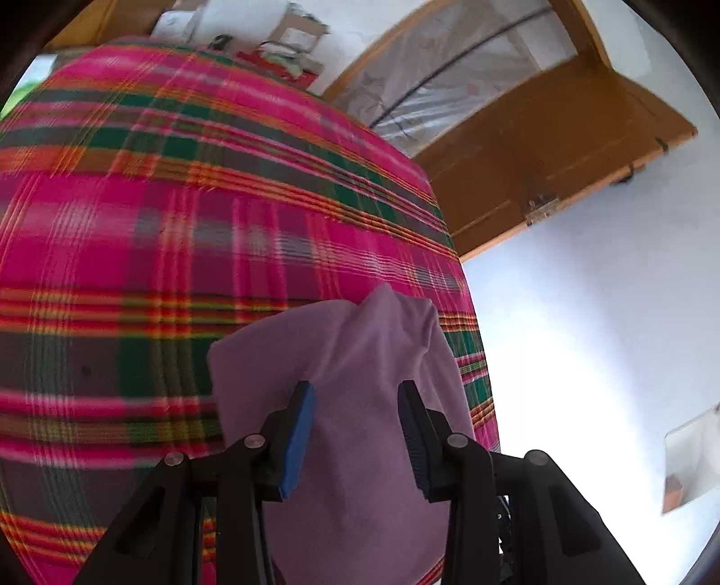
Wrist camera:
Give me the range from the camera to point (x=347, y=204). (in centimeters) Answer in JSON.
Answer: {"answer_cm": 34.6}
At what distance from the camera does point (x=174, y=362) appear? (in centimeters) Answer in JSON.
Answer: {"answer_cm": 15.2}
Work out whether point (x=466, y=307) or point (x=171, y=161) is the more distant one. Answer in JSON.
Answer: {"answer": "point (x=466, y=307)"}
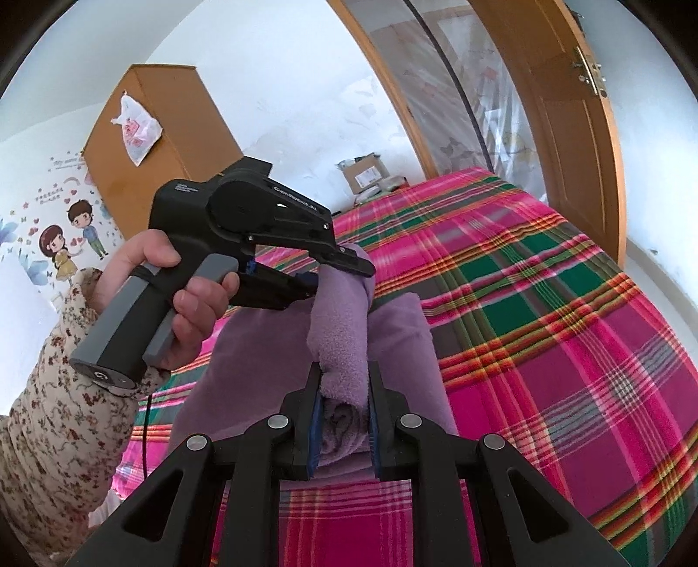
Give me the range from the camera to point (x=495, y=168). (in centimeters) Answer in JSON.
Answer: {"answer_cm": 149.4}
At what distance from the camera does point (x=317, y=226) appear? (in centimeters) Answer in JSON.
Answer: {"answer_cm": 19.1}
Work out whether point (x=536, y=447) or point (x=158, y=162) is the more distant one. Answer in JSON.
Answer: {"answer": "point (x=158, y=162)"}
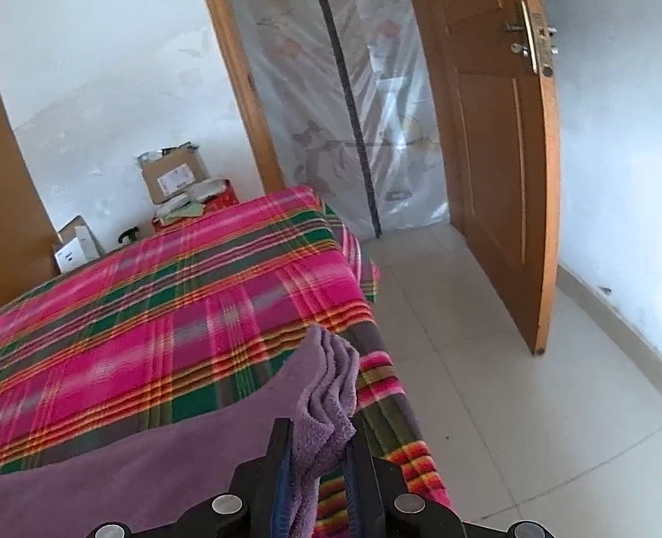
Give me the range from the camera to point (x=538, y=516). (in centimeters) Answer in JSON.
Answer: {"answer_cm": 65.5}
At what distance from the camera does point (x=308, y=24) appear? (in centimeters) Answer in JSON.
Answer: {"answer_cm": 149.3}
Work out whether point (x=375, y=186) or point (x=589, y=353) is the more distant one. Answer in JSON.
Answer: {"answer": "point (x=375, y=186)"}
